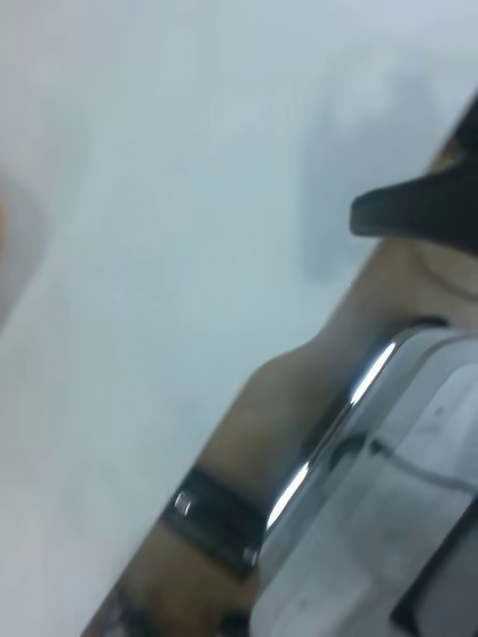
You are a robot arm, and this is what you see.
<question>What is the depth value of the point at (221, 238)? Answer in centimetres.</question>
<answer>42.3</answer>
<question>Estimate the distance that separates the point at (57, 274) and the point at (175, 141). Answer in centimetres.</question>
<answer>12.7</answer>
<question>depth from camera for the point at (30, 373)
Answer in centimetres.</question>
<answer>44.7</answer>
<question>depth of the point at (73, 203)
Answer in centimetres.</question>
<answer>43.3</answer>
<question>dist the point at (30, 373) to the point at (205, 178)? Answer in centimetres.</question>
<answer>19.1</answer>
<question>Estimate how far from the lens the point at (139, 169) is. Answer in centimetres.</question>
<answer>42.6</answer>
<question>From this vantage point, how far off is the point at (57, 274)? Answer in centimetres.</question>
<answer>43.8</answer>
